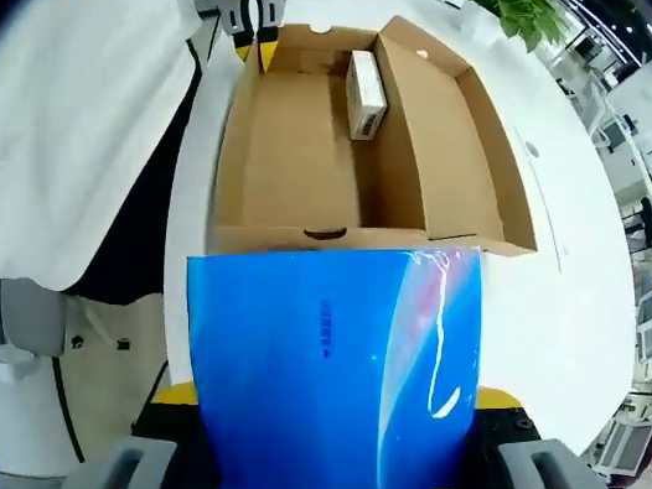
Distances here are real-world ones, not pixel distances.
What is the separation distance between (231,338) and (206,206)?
22.9cm

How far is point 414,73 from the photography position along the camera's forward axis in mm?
257

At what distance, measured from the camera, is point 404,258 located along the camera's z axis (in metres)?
0.07

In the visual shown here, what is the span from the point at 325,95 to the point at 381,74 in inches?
3.50

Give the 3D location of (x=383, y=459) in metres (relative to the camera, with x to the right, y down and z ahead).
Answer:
(0.017, 0.061, 0.054)

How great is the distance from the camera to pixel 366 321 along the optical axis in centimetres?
6.6

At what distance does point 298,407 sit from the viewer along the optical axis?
2.35 inches

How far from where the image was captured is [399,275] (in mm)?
68

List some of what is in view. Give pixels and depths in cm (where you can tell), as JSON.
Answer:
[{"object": "table", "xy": [555, 327]}, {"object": "box", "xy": [308, 141], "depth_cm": 29.3}, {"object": "green plant", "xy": [518, 5]}, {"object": "blue plastic soft pack", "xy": [320, 389], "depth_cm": 6.1}]

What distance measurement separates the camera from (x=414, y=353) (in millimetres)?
63

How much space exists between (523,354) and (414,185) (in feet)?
0.95

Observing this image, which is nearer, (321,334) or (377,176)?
(321,334)

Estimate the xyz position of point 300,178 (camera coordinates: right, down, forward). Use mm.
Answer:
(-27, -72, 278)

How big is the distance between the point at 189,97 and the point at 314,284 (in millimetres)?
364

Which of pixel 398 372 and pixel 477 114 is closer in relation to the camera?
pixel 398 372

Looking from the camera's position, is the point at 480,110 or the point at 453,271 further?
the point at 480,110

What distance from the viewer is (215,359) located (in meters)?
0.07

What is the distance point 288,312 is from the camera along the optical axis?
0.223ft
